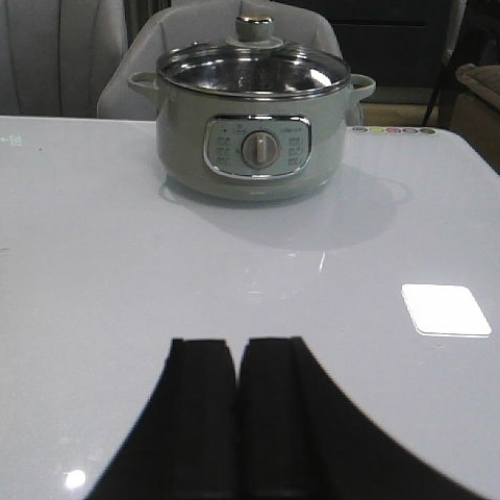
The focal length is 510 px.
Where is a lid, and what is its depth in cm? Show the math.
Pixel: (257, 70)
Endpoints: (157, 65), (349, 71)
Apparent size = √((349 - 157)² + (71 - 65)²) = 192 px
Physical size ≈ 23.0 cm
Distance from the camera = focal length · physical size / apparent size = 510 · 23.0 / 192 = 61.1 cm
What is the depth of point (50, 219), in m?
0.587
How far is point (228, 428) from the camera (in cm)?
9.3
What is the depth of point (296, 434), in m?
0.092
